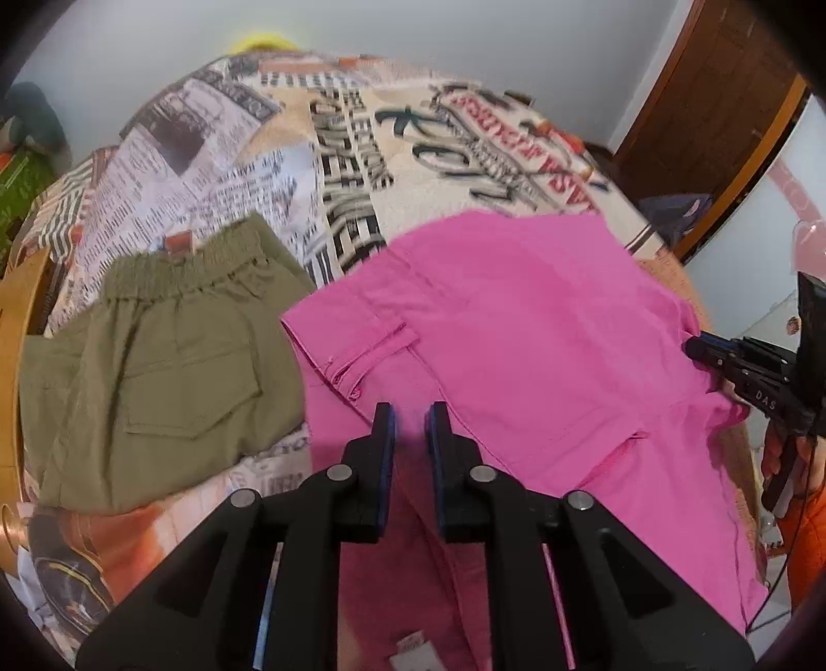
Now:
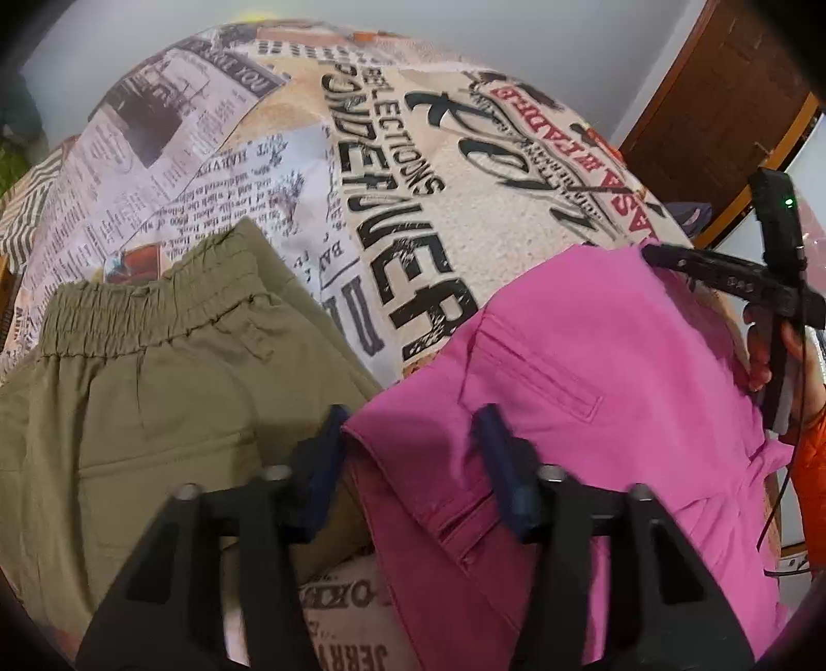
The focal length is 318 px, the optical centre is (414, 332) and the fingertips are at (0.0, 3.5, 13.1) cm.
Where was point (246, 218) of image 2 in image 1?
[255, 212]
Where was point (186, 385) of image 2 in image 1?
[208, 315]
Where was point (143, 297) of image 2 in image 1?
[180, 264]
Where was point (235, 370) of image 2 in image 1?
[241, 306]
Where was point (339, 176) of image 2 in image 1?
[322, 179]
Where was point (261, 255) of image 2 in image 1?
[264, 235]
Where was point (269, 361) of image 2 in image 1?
[264, 298]
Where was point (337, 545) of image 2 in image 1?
[289, 420]
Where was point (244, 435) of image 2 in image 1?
[243, 344]
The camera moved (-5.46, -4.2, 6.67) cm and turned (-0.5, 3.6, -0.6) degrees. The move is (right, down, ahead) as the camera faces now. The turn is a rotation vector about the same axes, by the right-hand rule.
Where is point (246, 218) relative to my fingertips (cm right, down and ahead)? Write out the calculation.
In image 1: (255, 212)
Lens distortion: too large to triangulate
Depth: about 17.5 cm
Right of the camera: about -10.8 cm
Down from the camera: about -7.4 cm
Offset = (right, down, depth) - fingertips = (-10.8, -7.4, 17.5) - (0.0, 3.5, 13.1) = (-10.8, -10.9, 4.4) cm
Between the fingers? no
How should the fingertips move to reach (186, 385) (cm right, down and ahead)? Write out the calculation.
In image 1: (208, 315)
Lens distortion: too large to triangulate
Depth: about 12.5 cm
Right of the camera: about -11.2 cm
Down from the camera: about 2.6 cm
Offset = (right, down, depth) - fingertips = (-11.2, 2.6, 12.5) - (0.0, 3.5, 13.1) = (-11.2, -0.9, -0.6) cm
Between the fingers? no
